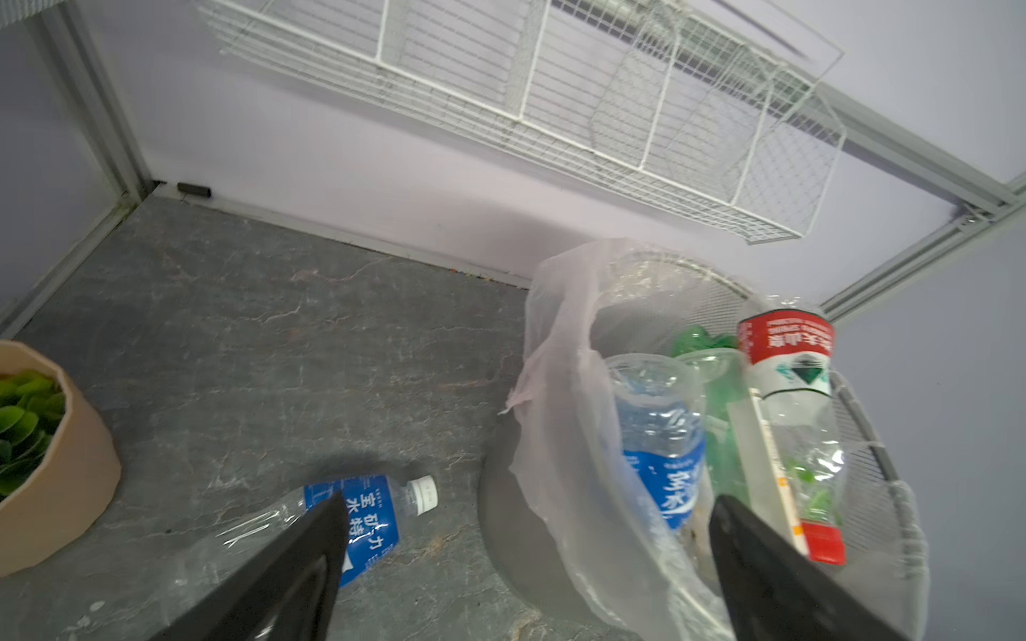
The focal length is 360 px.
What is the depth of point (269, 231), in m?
0.505
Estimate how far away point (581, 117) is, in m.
0.452
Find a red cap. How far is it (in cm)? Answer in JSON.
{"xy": [824, 539], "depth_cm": 20.7}
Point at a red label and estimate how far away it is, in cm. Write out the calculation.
Position in the image: (782, 332)
Endpoints: (784, 309), (788, 353)
Apparent size = sqrt((788 - 784)**2 + (353 - 309)**2) = 44 px
Real size ~ 3.3 cm
Distance from the camera = focal length * real size / apparent size = 360 * 3.3 / 44 = 27.0 cm
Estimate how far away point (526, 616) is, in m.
0.369
